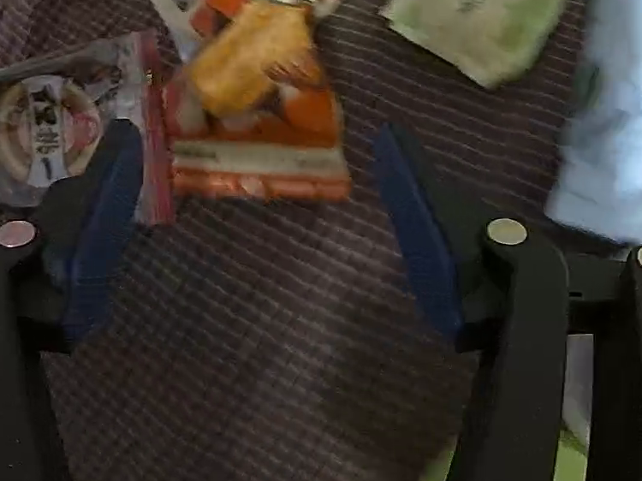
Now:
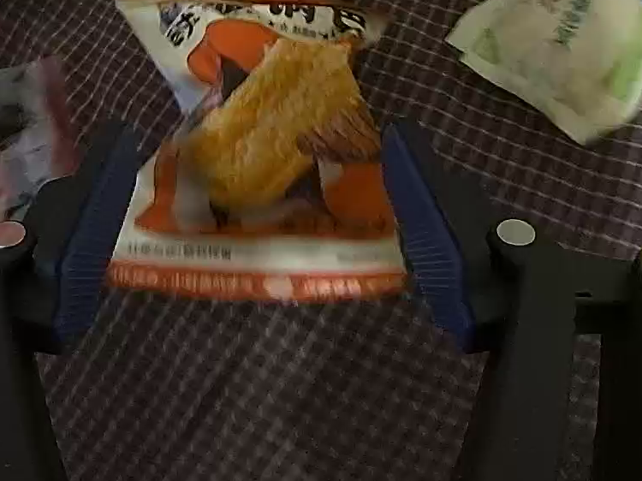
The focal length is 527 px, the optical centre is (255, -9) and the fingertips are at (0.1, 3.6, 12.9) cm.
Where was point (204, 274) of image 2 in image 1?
[196, 171]
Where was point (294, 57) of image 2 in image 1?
[265, 13]
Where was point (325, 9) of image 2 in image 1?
out of view
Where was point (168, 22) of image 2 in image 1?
out of view
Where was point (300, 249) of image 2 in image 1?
[268, 153]
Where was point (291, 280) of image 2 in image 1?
[261, 180]
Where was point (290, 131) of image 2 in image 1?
[260, 62]
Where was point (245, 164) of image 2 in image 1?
[227, 82]
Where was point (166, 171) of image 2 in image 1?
[172, 95]
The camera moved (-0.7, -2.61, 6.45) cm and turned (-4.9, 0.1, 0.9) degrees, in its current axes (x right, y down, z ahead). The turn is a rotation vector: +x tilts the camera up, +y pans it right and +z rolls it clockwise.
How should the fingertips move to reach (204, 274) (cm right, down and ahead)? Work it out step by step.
In image 1: (196, 171)
Lens distortion: too large to triangulate
Depth ≈ 12.9 cm
Right of the camera ≈ -1.4 cm
Down from the camera ≈ 7.7 cm
From the fingertips = (right, down, depth) − fingertips = (-1.4, 7.7, 12.9) − (0.1, 3.6, 12.9) = (-1.5, 4.1, 0.0) cm
Between the fingers? no
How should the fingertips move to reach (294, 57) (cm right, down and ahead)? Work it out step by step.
In image 1: (265, 13)
Lens distortion: small
Corrected for the turn = (265, 13) rotated by (4.9, -0.1, -0.9) degrees = (264, -32)
Disparity in y = -32 − 57 = -89 px
Pixels from centre = -32 − (-9) = -23 px
Depth = (focal length × move down − pixels from centre × move ahead) ÷ disparity = (527 × (-2.61) − (-23) × 6.45) ÷ (-89) = (-1375.47 − (-148.35)) ÷ (-89) = -1227.12 ÷ (-89) = 13.8 cm
Right of the camera = (x − centre x) × depth ÷ focal length = (294 − 255) × 13.8 ÷ 527 = 1.0 cm
Down from the camera = (y − centre y) × depth ÷ focal length = (57 − (-9)) × 13.8 ÷ 527 = 1.7 cm
From the fingertips = (right, down, depth) − fingertips = (1.0, 1.7, 13.8) − (0.1, 3.6, 12.9) = (0.9, -1.9, 0.9) cm
Between the fingers? maybe
